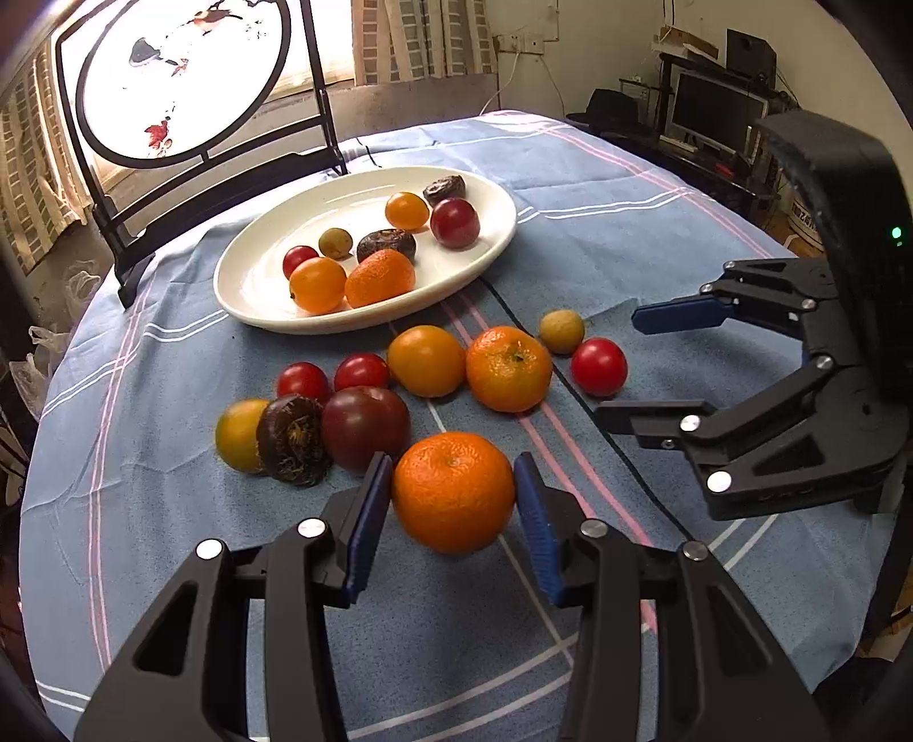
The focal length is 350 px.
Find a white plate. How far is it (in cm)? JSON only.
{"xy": [249, 282], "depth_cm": 25.4}
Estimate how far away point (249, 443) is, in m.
0.142
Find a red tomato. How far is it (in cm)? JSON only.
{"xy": [597, 364], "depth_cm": 16.4}
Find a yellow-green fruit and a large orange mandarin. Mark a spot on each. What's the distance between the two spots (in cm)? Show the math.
Yellow-green fruit: pixel (562, 331), depth ≈ 18.7 cm
Large orange mandarin: pixel (451, 483), depth ≈ 10.7 cm
Difference across the image ≈ 8.5 cm
Depth difference = 18.7 − 10.7 = 8.0 cm
Distance = √(difference across the image² + depth difference²) = √(8.5² + 8.0²) = 11.7 cm
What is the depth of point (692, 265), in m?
0.252
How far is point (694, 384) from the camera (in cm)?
17.6
